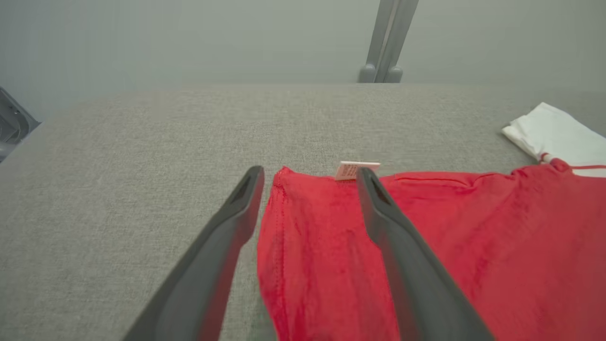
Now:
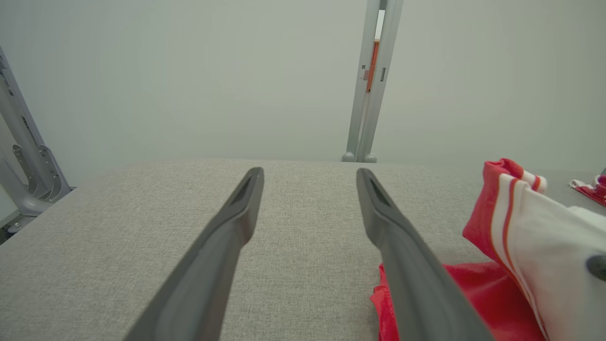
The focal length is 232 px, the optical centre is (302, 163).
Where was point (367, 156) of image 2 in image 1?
[391, 69]
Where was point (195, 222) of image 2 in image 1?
[187, 201]
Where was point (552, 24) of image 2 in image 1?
out of view
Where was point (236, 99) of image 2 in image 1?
out of view
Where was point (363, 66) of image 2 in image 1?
out of view
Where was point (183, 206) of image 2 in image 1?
[165, 173]
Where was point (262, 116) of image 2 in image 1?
[256, 15]
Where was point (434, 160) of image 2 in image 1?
[471, 73]
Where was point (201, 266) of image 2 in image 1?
on the gripper
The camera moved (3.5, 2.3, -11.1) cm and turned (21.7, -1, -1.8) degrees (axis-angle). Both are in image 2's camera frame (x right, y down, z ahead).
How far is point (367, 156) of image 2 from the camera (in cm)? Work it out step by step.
In image 1: (391, 69)
Lens distortion: small
Corrected for the turn = (391, 69) rotated by (-21.7, 1, 1.8) degrees = (391, 164)
Disparity in x = 391 − 367 = 24 px
Pixels from centre = 391 − 302 = 89 px
Depth = (focal length × move right − pixels from centre × move ahead) ÷ disparity = (232 × 3.5 − 89 × (-11.1)) ÷ 24 = (812 − (-987.9)) ÷ 24 = 1799.9 ÷ 24 = 75.0 cm
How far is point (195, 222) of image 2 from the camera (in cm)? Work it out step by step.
In image 1: (187, 201)
Lens distortion: small
Corrected for the turn = (187, 201) rotated by (-21.7, 1, 1.8) degrees = (173, 297)
Disparity in y = 297 − 222 = 75 px
Pixels from centre = 297 − 163 = 134 px
Depth = (focal length × move down − pixels from centre × move ahead) ÷ disparity = (232 × 2.3 − 134 × (-11.1)) ÷ 75 = (533.6 − (-1487.4)) ÷ 75 = 2021 ÷ 75 = 26.9 cm
